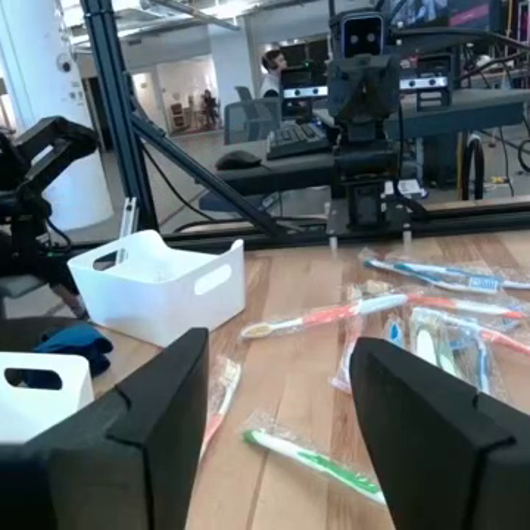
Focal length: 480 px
tcp to the toothbrush seen at x=256, y=436 along the approach axis, how far
Tell me briefly.
The toothbrush seen at x=256, y=436: 189 millimeters.
Gripper vs the toothbrush seen at x=256, y=436 in the camera picture: move up or move down to point straight at it? Tell me briefly.
Down, as the camera sees it.
